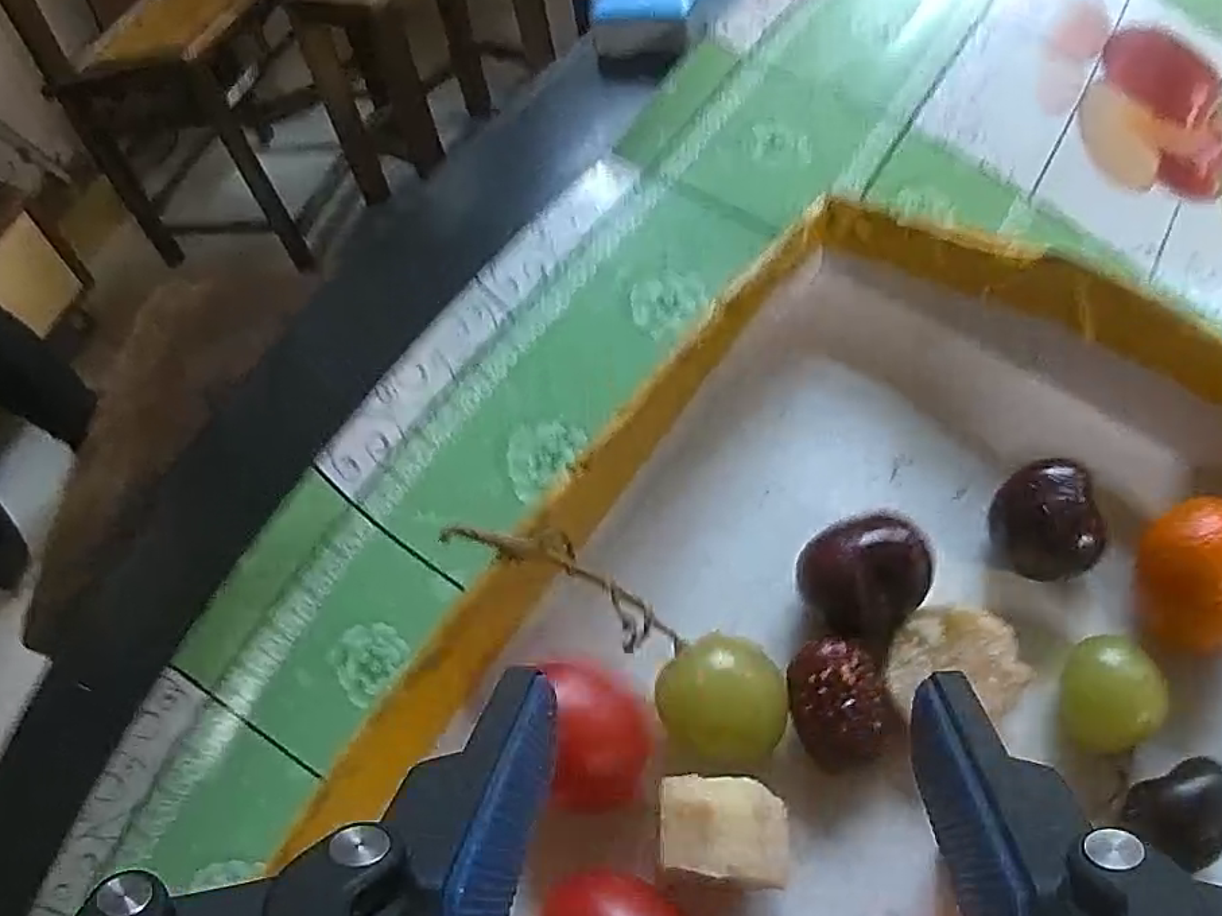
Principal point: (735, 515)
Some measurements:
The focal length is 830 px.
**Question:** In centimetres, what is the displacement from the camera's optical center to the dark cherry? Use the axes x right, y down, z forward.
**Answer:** (9.7, 6.8, 15.1)

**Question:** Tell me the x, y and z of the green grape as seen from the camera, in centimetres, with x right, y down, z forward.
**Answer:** (-0.2, 4.1, 16.2)

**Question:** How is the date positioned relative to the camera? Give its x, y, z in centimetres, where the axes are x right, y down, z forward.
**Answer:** (2.3, 4.4, 16.5)

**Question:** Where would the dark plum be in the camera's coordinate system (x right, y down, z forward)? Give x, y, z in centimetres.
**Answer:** (7.3, 0.6, 18.3)

